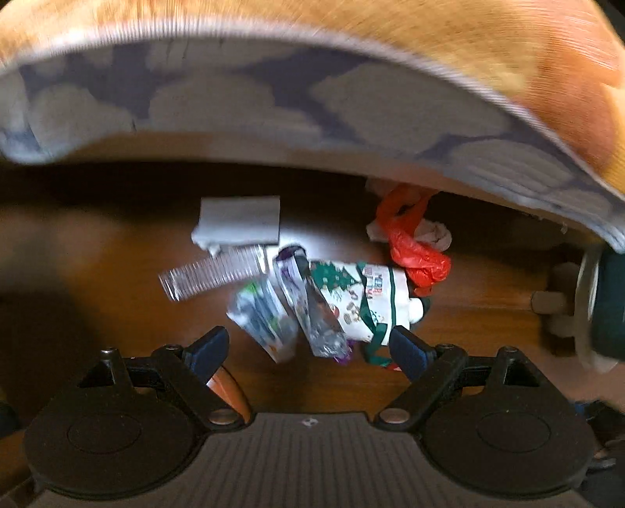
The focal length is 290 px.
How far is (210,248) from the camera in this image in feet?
1.390

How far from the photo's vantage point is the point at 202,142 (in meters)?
0.197

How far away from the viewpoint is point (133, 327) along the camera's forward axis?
42.6 centimetres

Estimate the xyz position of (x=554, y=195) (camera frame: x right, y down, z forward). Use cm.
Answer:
(20.6, -5.3, 17.8)

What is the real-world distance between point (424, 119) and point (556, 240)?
61.3 cm

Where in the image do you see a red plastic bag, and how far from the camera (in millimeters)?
(414, 246), 389 millimeters

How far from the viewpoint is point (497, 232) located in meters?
0.478

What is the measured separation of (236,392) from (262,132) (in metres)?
0.385

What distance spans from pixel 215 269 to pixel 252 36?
379mm

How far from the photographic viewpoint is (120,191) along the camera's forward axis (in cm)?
42.8

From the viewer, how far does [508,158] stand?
0.504 feet

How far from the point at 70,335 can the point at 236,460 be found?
0.599m

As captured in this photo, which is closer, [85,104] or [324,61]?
[324,61]

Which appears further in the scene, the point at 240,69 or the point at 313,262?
the point at 313,262

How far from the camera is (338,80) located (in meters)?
0.118

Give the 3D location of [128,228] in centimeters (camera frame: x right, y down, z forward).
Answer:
(-31.2, -5.3, 42.8)

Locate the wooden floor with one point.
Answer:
(117,273)

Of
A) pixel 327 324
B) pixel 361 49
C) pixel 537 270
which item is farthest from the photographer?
pixel 537 270

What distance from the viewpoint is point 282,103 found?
142mm
